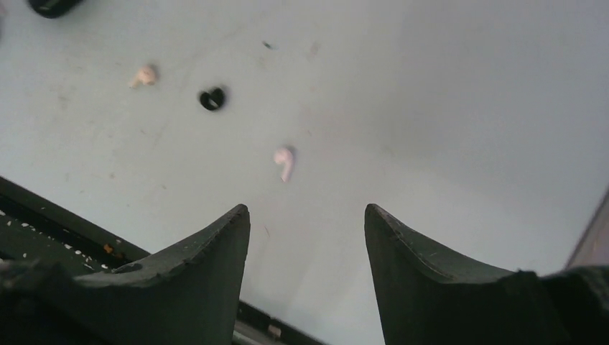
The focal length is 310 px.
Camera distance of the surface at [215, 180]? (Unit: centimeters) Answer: roughly 32.1 centimeters
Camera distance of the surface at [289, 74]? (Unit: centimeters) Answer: roughly 31.3 centimeters
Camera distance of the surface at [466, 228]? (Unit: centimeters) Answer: roughly 30.7 centimeters
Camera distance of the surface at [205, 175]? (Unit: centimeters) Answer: roughly 32.2 centimeters
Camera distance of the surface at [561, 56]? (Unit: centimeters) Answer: roughly 29.6 centimeters
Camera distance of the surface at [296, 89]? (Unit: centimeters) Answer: roughly 31.3 centimeters
